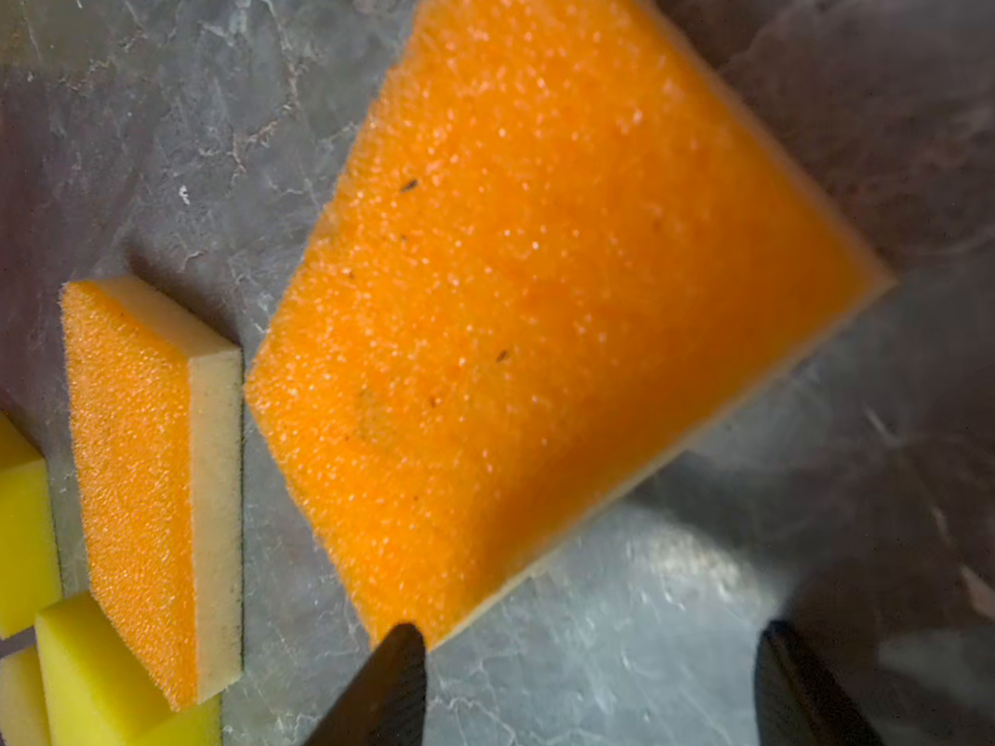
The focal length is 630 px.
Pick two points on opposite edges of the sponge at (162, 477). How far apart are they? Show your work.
Real size ≈ 12.6 cm
Endpoints: (148, 286), (179, 709)
Size in pixels = √((179 − 148)² + (709 − 286)²) = 424 px
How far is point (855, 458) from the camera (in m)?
0.086
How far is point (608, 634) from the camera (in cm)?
11.7
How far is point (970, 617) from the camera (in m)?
0.081
